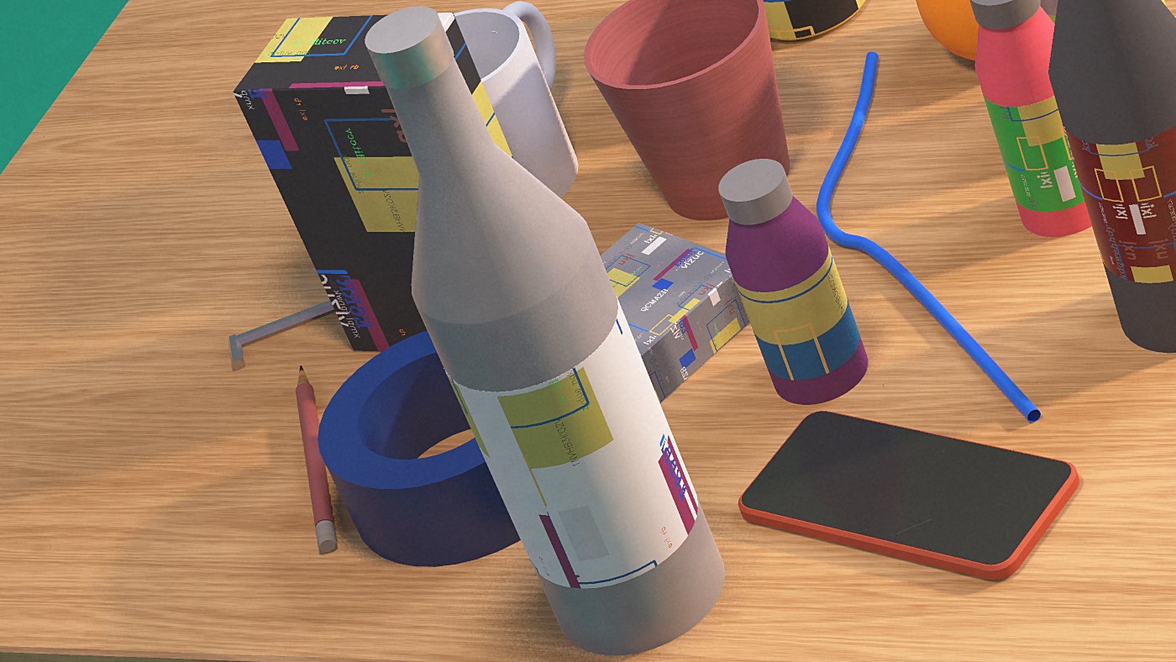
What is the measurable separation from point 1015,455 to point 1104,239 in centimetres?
10.1

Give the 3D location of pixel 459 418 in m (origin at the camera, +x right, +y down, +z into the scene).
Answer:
(-0.060, 0.041, 1.578)

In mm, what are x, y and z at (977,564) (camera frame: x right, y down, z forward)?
(161, 96, 1386)

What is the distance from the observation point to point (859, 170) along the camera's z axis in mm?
1643

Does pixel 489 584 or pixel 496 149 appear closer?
pixel 496 149

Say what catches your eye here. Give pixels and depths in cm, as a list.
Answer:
- cup (695, 107): 159.6 cm

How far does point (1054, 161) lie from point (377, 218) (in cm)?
31.9

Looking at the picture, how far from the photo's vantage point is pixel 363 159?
156.5 centimetres

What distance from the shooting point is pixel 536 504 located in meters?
1.378

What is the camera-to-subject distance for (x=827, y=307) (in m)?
1.488

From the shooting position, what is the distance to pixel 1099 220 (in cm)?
143.5

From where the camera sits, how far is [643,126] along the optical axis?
1.613 meters

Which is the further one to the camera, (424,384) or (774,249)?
(424,384)

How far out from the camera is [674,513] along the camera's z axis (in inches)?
55.03

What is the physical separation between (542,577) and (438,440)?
0.582 feet

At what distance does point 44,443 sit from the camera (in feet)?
5.532

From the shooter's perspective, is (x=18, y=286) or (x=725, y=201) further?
(x=18, y=286)

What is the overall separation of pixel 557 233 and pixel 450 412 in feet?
0.888
